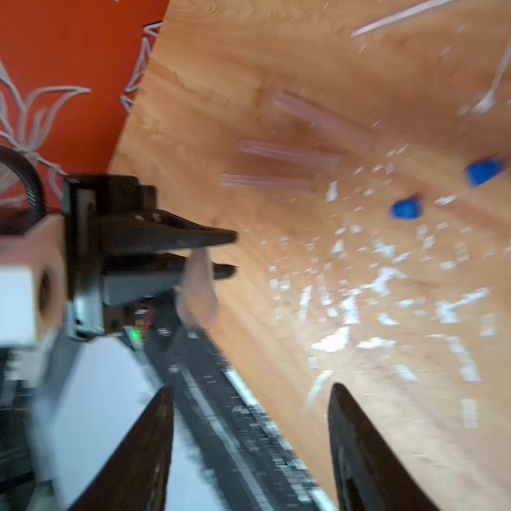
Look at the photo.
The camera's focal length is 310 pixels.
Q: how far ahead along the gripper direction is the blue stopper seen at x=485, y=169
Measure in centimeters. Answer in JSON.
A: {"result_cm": 17}
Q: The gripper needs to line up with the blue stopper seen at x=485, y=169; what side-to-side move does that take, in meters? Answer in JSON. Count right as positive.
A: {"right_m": 0.18}
